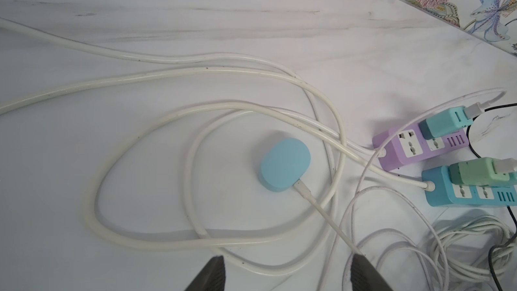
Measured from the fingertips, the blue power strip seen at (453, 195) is 28.9 cm away.
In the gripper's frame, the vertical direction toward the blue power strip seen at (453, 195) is down.
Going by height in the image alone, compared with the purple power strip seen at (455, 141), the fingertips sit lower.
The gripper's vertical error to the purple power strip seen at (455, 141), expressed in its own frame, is 5.4 cm down.
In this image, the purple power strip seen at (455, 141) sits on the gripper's right.
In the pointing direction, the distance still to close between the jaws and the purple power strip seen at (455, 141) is 23.1 cm.
